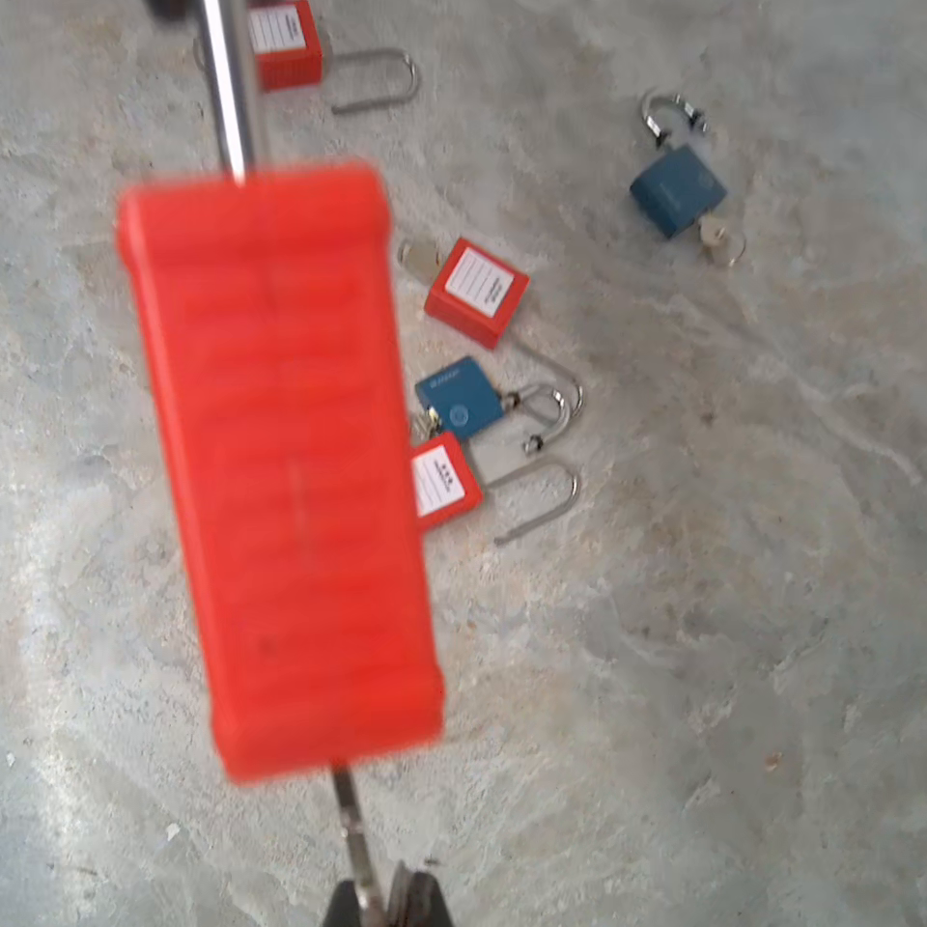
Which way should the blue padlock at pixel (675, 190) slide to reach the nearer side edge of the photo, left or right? Right.
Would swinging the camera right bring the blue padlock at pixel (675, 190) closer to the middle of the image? Yes.
